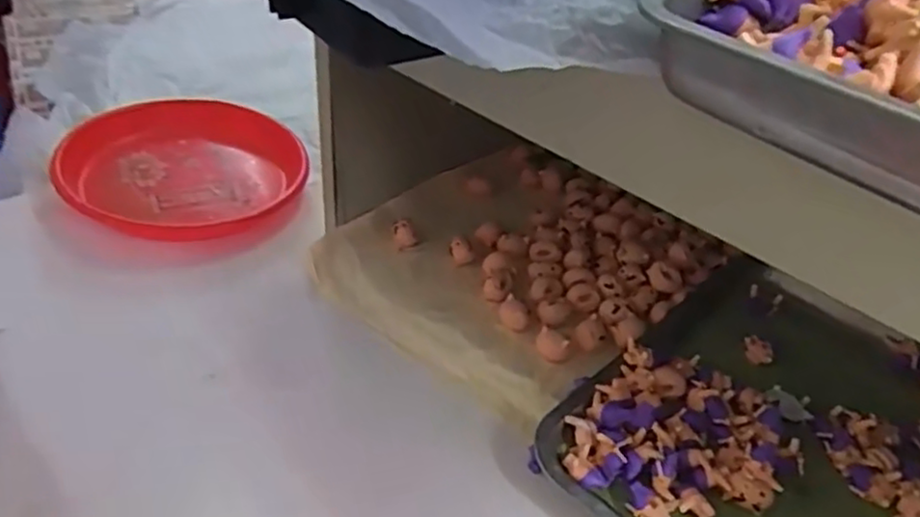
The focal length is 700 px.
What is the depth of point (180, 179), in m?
0.745
